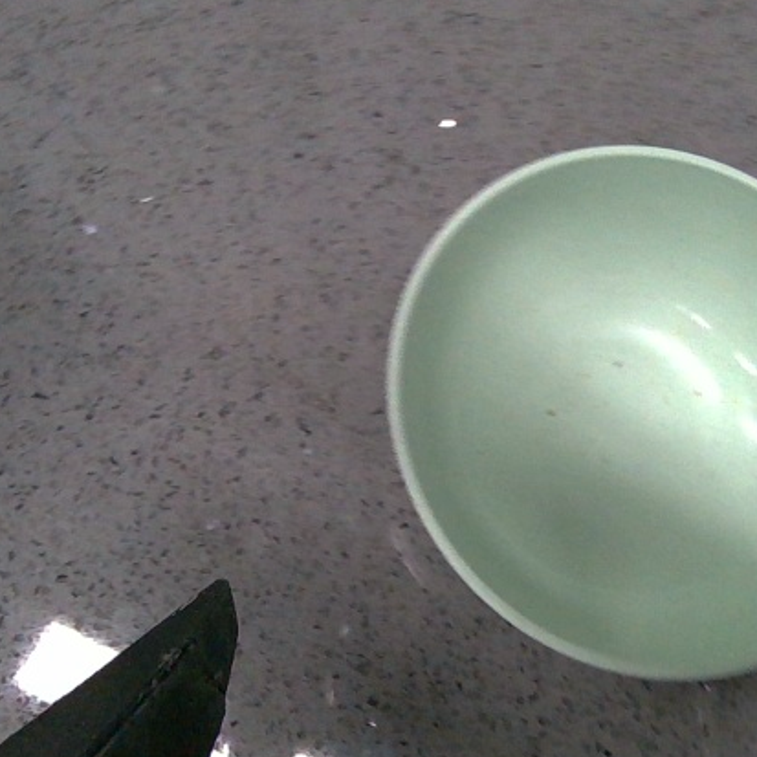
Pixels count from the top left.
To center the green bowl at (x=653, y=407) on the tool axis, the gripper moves 0.049 metres to the right and 0.034 metres down.
